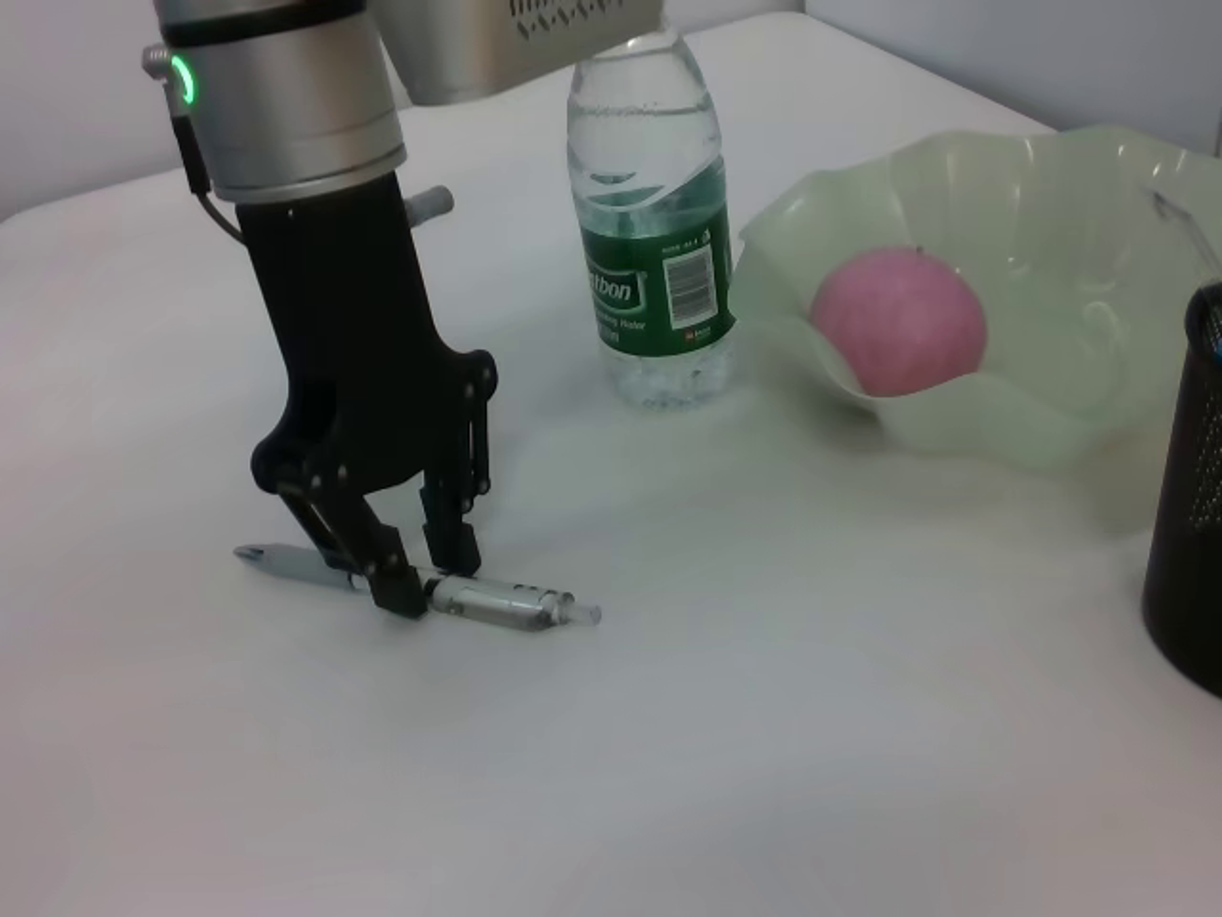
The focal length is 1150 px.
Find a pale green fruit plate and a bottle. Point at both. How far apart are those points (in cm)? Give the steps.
Pale green fruit plate: pixel (1083, 281), depth ~ 50.4 cm
Bottle: pixel (646, 167), depth ~ 42.5 cm
Gap across the image ~ 19.3 cm
Depth gap = 50.4 - 42.5 = 7.9 cm
Total distance = sqrt(gap across the image**2 + depth gap**2) = sqrt(19.3**2 + 7.9**2) = 20.9 cm
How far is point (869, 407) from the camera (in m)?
0.417
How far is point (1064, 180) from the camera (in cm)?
50.8
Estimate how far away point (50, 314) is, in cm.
64.3
